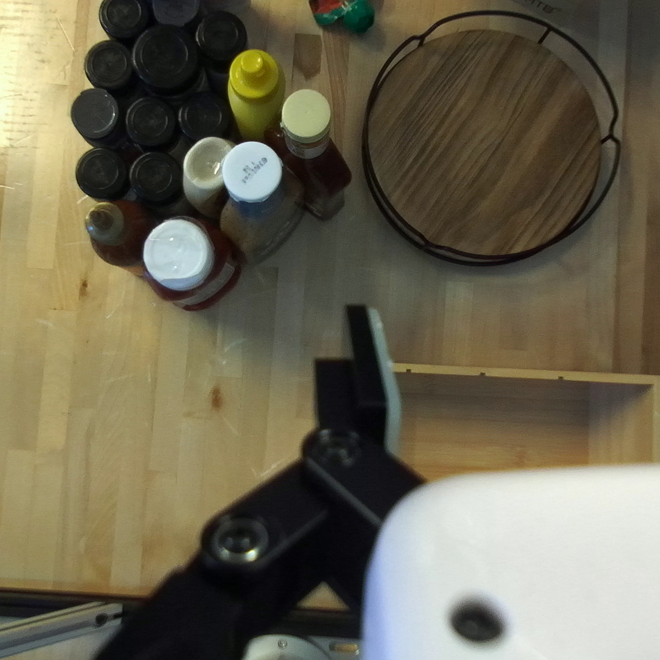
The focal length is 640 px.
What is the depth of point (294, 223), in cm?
62.6
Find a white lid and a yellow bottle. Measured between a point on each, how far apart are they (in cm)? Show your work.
White lid: at (177, 250), depth ≈ 49.4 cm
Yellow bottle: at (255, 72), depth ≈ 50.0 cm
Offset in the image plane ≈ 15.2 cm
Depth offset = 50.0 - 49.4 = 0.6 cm
Straight-line distance = √(offset in the image plane² + depth offset²) = √(15.2² + 0.6²) = 15.2 cm
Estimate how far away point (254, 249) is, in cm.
59.0
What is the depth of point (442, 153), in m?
0.625
